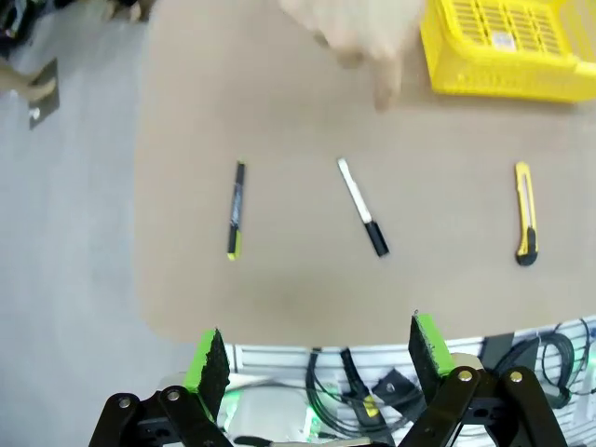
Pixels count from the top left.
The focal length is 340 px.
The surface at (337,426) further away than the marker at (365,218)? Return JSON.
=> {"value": true}
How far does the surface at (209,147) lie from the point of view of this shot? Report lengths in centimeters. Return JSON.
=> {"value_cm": 45.3}
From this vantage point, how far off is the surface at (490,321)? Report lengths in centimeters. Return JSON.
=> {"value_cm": 40.7}
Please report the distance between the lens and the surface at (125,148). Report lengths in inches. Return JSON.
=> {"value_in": 55.9}
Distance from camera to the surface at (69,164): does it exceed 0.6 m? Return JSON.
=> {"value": true}
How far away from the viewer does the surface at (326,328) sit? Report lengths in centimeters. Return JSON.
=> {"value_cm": 43.5}
